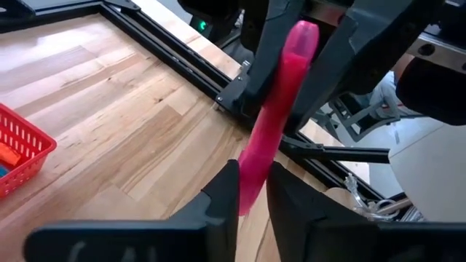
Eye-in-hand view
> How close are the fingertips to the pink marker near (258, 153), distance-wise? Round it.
About 2 cm straight-line.
